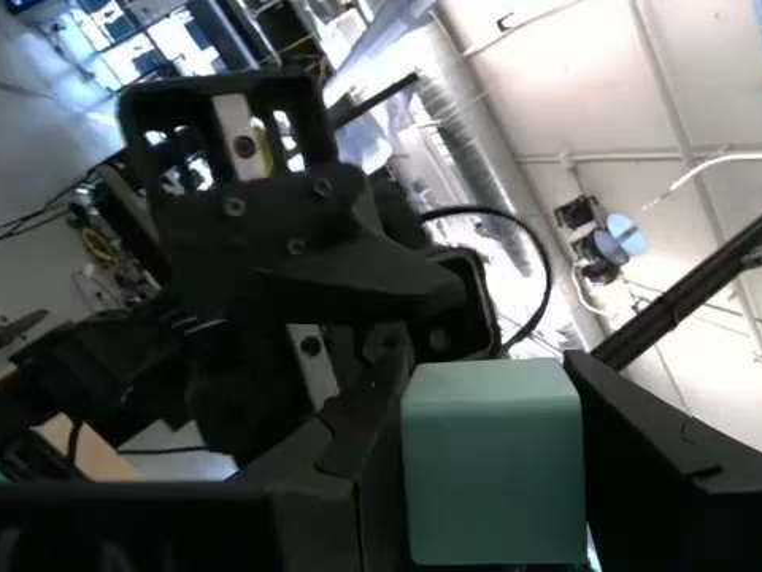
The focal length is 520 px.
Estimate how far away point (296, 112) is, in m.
0.171
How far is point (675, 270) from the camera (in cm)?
337.5
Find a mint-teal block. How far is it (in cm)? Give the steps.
Location: (491, 412)
Opposite edges: (404, 465), (582, 460)
Apparent size = sqrt((582 - 404)**2 + (465 - 460)**2) = 178 px
True size ~ 2.8 cm
Depth = focal length * true size / apparent size = 520 * 2.8 / 178 = 8.2 cm
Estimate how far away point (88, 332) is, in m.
0.468
